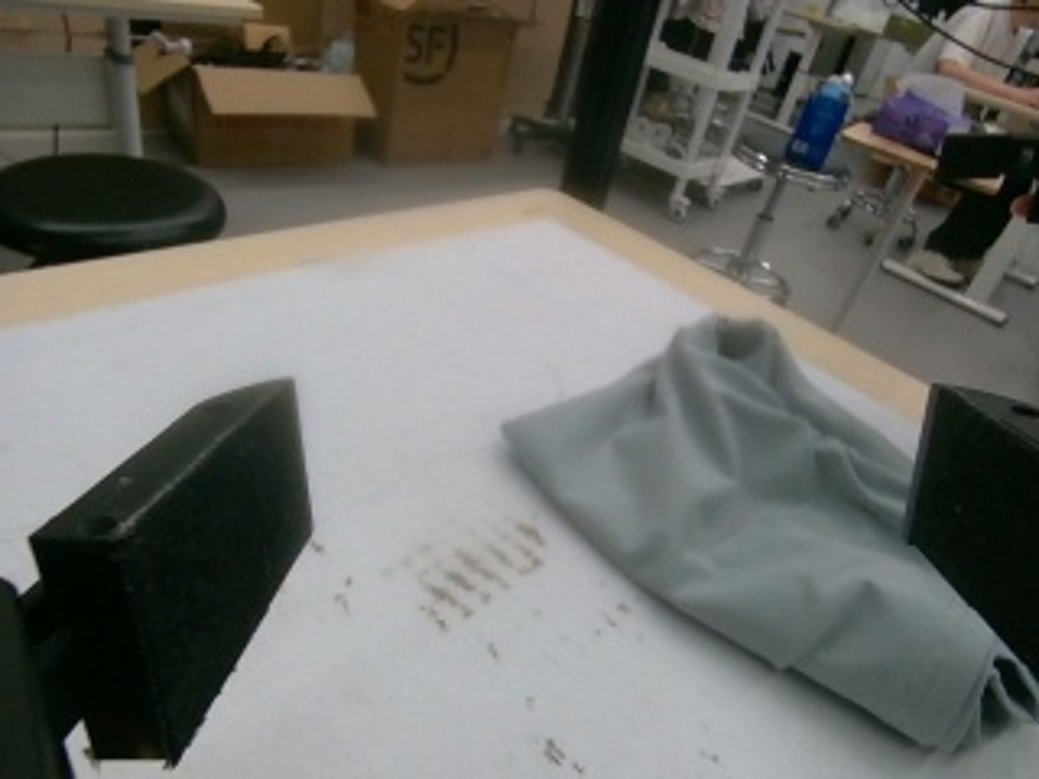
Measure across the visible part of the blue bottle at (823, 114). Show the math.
Real size: about 24.9 cm
Opposite edges: (799, 164), (844, 74)
Apparent size = sqrt((844 - 799)^2 + (164 - 74)^2) = 101 px
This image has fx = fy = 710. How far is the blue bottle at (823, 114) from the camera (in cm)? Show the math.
Distance from the camera = focal length * real size / apparent size = 710 * 24.9 / 101 = 175.0 cm
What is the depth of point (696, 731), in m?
0.264
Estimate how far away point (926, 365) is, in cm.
221.0
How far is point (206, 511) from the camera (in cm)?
7.0
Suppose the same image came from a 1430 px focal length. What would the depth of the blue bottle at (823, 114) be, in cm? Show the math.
Distance from the camera = focal length * real size / apparent size = 1430 * 24.9 / 101 = 352.5 cm
